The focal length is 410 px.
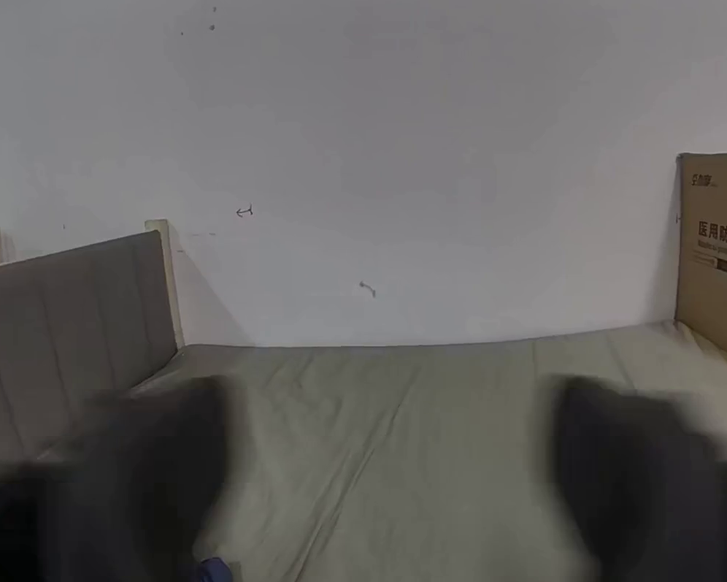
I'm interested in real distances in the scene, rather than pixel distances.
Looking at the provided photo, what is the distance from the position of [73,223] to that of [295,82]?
901 millimetres

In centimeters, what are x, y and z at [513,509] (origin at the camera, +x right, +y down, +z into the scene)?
(19.9, 31.4, 51.4)

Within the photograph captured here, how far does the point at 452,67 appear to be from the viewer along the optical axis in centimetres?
93.2

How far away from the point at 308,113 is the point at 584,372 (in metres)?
0.934

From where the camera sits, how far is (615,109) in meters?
0.906

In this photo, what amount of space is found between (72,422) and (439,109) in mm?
1126

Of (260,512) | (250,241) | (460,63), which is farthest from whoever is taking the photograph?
(250,241)

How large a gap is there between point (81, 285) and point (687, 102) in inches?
64.79

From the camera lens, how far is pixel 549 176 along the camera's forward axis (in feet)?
3.220

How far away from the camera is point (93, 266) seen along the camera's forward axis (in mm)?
826

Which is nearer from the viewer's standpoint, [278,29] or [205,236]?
[278,29]

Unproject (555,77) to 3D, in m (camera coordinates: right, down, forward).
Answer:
(0.505, -0.544, 0.904)

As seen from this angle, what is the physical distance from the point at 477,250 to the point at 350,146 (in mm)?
429

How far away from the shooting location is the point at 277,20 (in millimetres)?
943

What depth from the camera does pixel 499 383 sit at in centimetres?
87.2

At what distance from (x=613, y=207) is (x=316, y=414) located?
0.915 meters

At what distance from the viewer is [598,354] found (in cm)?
91.6

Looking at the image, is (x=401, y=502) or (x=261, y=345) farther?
(x=261, y=345)

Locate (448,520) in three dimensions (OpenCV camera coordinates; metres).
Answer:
(0.109, 0.319, 0.516)

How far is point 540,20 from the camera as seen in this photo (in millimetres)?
862

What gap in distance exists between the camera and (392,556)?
1.530 ft

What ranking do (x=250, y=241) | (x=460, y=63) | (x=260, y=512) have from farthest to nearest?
1. (x=250, y=241)
2. (x=460, y=63)
3. (x=260, y=512)
